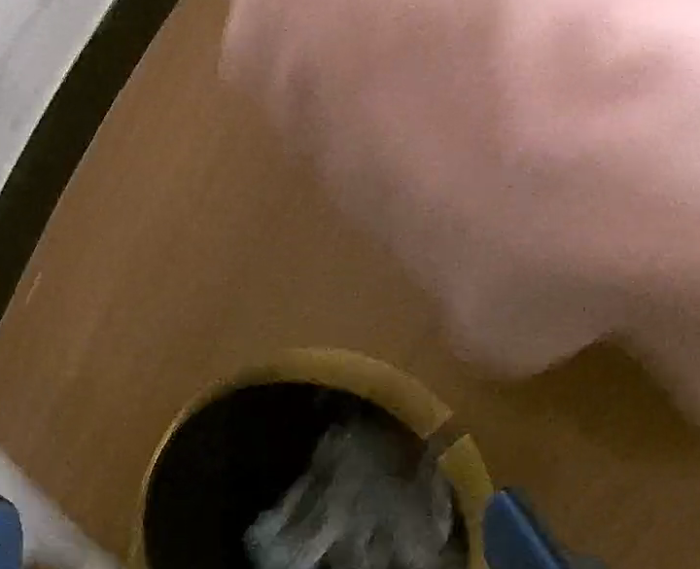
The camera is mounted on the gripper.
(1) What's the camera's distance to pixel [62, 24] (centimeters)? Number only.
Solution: 75.6
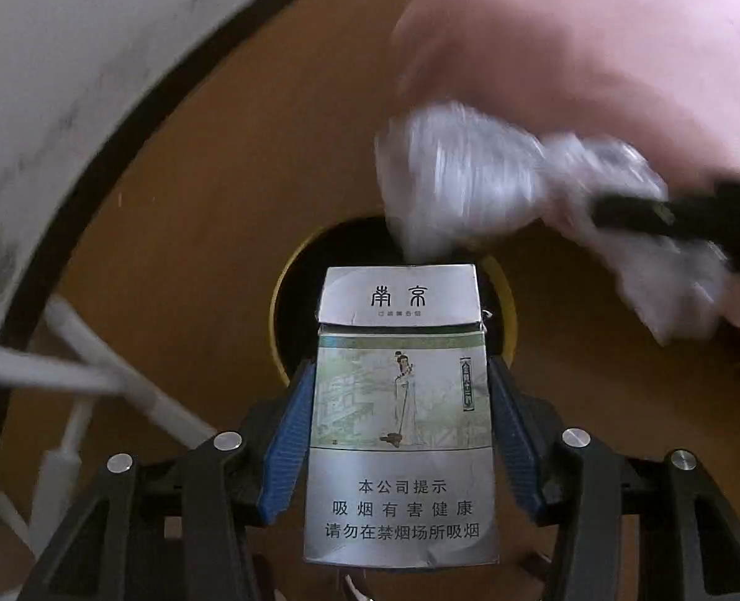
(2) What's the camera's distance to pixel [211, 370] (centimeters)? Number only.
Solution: 61.8
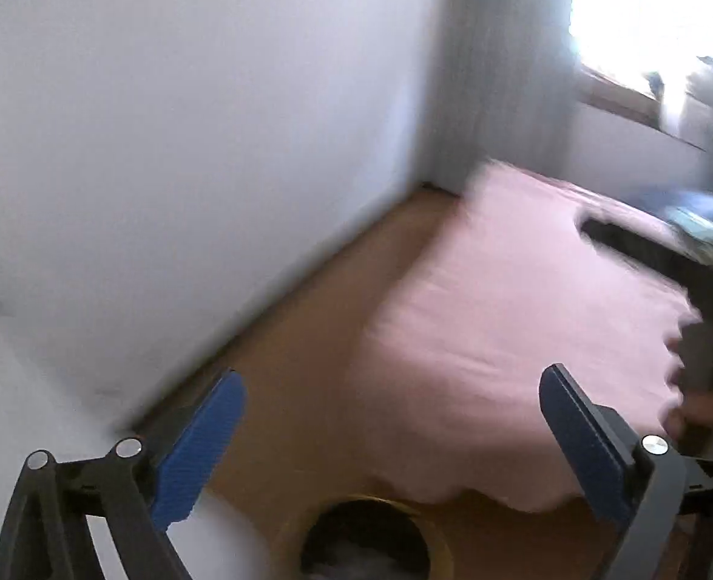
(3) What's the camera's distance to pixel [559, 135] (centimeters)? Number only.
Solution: 244.1
